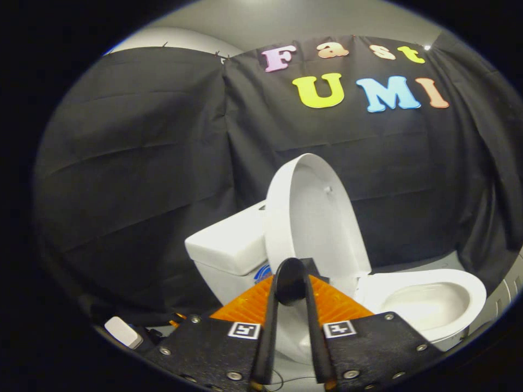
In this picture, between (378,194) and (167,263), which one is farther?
(378,194)

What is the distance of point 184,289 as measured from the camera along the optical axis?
721 mm

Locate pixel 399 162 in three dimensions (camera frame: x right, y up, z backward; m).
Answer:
(0.805, 0.250, -0.812)

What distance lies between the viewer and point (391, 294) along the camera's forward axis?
297 mm

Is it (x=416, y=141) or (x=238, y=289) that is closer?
(x=238, y=289)

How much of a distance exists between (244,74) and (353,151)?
1095 millimetres

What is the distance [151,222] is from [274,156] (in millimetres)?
830

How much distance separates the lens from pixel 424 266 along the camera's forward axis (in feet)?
2.375

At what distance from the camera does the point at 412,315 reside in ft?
0.731

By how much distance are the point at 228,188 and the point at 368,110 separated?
3.508 ft

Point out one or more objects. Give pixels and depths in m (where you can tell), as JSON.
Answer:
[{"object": "toilet lid", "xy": [311, 218]}, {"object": "small white block", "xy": [123, 332]}, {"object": "cistern", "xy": [229, 244], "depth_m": 0.173}]

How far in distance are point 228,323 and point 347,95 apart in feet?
4.272

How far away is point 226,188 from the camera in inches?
43.66

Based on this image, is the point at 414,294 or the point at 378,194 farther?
the point at 378,194

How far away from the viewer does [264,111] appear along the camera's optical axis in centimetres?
109.4

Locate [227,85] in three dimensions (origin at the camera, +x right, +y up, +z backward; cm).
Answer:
(-31.3, 97.7, -111.4)

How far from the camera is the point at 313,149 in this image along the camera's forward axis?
1018mm

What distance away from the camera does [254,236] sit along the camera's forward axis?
18.7 centimetres
